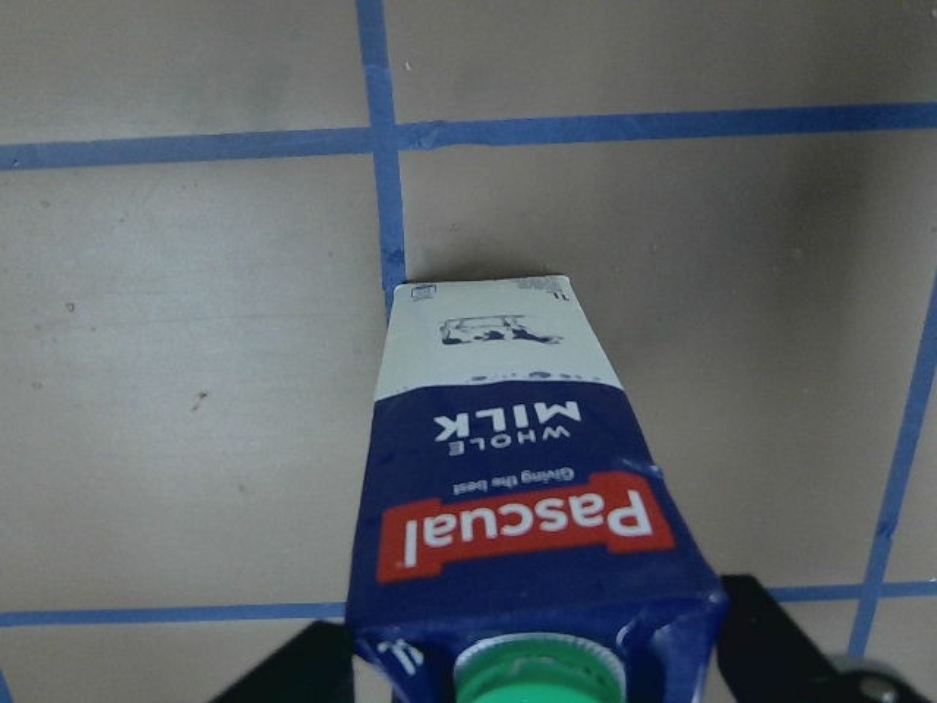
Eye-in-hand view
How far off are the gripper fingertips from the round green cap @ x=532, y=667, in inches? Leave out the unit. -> 1.9
